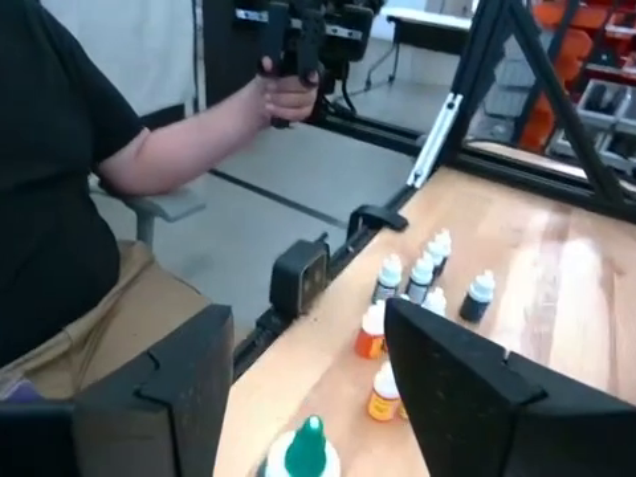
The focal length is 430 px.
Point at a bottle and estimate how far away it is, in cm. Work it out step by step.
Pixel: (481, 290)
Opposite edges: (467, 319), (491, 272)
Size in the image = √((491 − 467)² + (319 − 272)²) = 53 px
True size ≈ 4.6 cm
Depth = focal length × true size / size in the image = 430 × 4.6 / 53 = 37.3 cm
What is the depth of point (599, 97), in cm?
179.4
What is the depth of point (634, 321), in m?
0.393
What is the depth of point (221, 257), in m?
1.741
